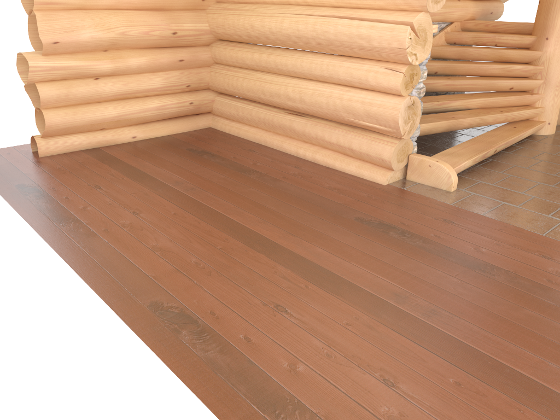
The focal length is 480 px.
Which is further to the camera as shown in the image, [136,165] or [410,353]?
[136,165]

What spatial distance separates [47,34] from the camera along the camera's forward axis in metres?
5.12

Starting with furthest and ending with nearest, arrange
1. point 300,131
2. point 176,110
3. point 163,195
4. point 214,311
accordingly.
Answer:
1. point 176,110
2. point 300,131
3. point 163,195
4. point 214,311

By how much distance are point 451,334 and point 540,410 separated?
1.95 ft

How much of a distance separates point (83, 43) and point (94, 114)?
81 centimetres

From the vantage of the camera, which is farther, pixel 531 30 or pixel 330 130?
pixel 531 30

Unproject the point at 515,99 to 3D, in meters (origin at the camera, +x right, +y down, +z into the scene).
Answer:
(3.16, -1.48, 6.50)

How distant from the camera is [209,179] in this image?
16.4ft

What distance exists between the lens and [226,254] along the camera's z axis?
3.54 meters

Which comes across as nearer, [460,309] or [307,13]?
[460,309]

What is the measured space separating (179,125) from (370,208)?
3.35 meters

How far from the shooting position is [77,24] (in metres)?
5.31

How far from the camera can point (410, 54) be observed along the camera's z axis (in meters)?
4.41

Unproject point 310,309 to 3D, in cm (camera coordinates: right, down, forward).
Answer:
(18, 60, 294)

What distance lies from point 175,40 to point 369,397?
5.19m

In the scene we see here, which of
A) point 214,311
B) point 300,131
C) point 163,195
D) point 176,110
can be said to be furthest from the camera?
point 176,110

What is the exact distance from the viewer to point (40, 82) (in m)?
5.35

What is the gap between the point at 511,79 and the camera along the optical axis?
6613mm

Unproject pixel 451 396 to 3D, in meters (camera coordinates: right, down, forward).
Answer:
(0.82, 0.89, 2.31)

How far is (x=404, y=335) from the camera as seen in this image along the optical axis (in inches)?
107

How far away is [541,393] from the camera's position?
234 cm

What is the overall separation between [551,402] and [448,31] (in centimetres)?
604

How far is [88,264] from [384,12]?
11.3 feet
